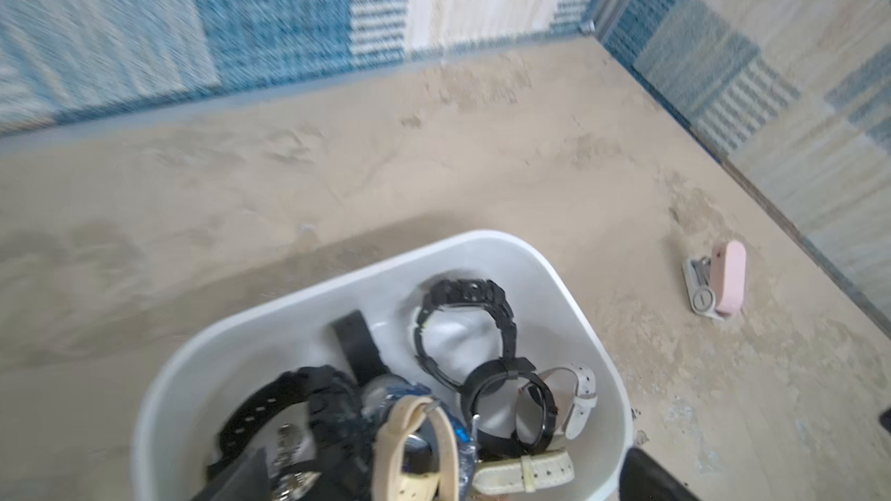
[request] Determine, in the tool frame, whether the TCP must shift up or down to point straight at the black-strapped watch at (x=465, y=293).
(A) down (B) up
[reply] (A)
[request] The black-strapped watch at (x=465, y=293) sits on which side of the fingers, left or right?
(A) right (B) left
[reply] (A)
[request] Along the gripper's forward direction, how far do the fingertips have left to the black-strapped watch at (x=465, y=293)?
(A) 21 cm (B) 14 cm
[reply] (B)
